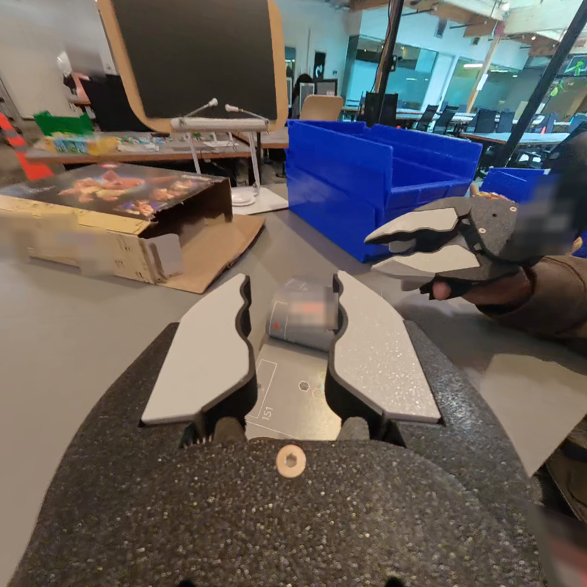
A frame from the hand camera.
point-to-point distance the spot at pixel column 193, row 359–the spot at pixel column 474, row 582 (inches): 2.9
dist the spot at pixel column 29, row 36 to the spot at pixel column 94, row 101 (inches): 208.6
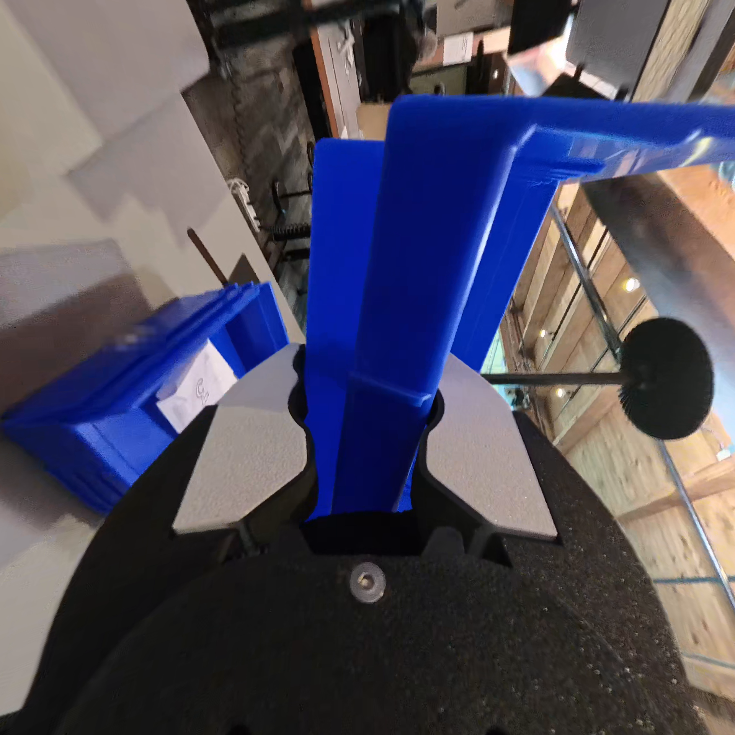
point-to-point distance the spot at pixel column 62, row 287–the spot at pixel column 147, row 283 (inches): 4.3
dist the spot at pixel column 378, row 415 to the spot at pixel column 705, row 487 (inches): 147.0
